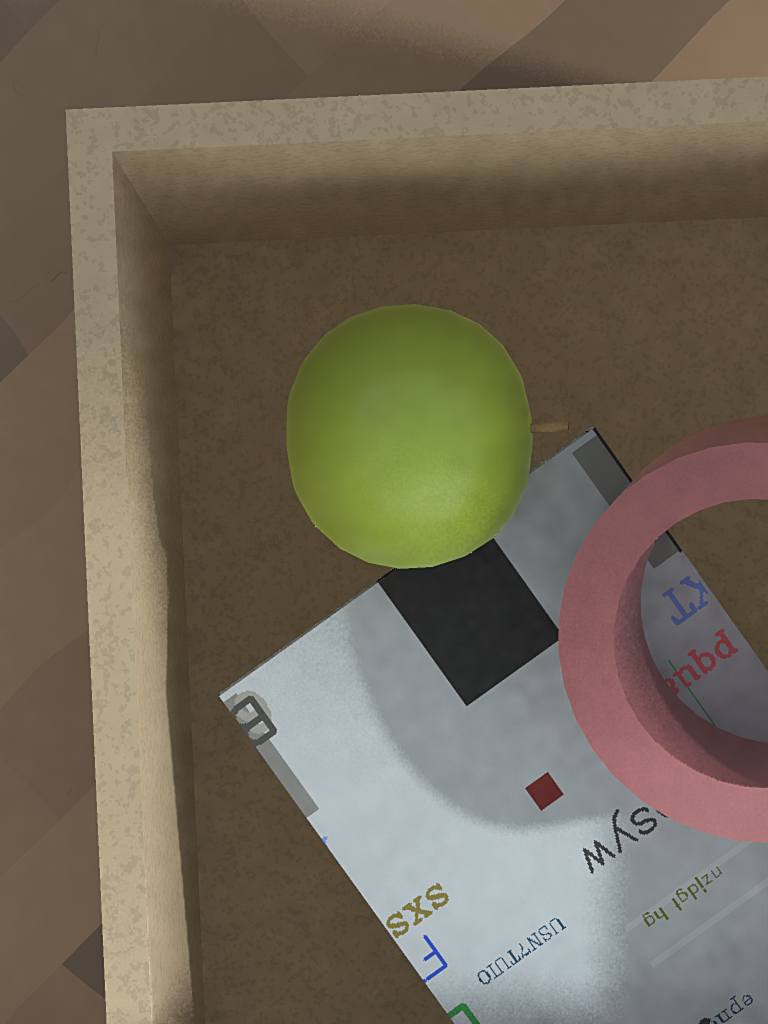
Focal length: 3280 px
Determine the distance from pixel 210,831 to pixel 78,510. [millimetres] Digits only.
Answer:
108
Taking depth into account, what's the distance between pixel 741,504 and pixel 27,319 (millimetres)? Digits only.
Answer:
230
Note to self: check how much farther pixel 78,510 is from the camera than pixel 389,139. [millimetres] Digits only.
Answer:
216
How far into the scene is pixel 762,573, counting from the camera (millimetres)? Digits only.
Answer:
1021
